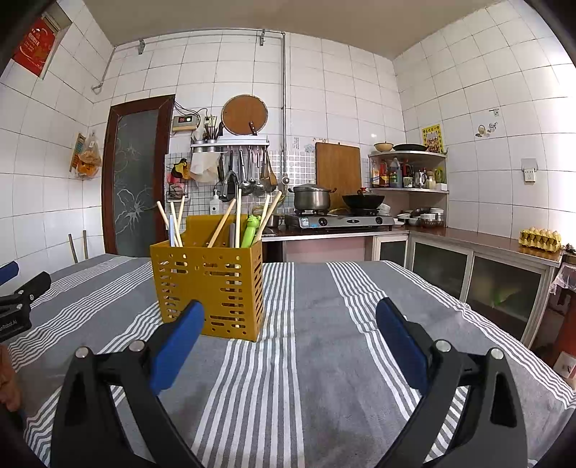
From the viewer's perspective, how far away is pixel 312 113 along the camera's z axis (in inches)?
66.35

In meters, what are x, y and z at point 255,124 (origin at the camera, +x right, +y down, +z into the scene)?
(-0.258, -0.882, 1.568)

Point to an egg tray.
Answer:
(540, 239)

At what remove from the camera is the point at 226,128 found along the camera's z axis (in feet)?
4.981

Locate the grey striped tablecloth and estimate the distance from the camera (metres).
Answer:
(323, 324), 0.303 metres

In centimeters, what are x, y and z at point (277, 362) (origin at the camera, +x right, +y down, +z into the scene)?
(-1.2, 14.3, 22.5)

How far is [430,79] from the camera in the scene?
139.2 centimetres

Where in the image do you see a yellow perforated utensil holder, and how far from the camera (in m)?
(212, 288), 0.266 m

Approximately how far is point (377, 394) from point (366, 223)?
1293mm

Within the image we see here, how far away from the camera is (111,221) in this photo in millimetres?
1407

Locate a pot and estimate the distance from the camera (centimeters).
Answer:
(311, 197), 137.5 centimeters

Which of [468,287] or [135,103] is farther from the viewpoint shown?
[135,103]

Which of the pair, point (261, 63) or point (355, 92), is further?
point (355, 92)

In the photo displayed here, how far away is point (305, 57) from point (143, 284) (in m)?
2.200

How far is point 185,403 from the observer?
149 mm

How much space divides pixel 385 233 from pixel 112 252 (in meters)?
2.120

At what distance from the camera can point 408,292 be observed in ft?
1.245

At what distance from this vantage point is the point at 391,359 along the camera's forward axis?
0.209 meters

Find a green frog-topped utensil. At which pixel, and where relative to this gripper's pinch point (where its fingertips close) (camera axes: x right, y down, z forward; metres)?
[250, 230], offset (-0.055, -0.046, 0.188)

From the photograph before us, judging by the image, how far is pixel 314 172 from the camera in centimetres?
175.8

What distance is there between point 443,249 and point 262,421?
1.365m
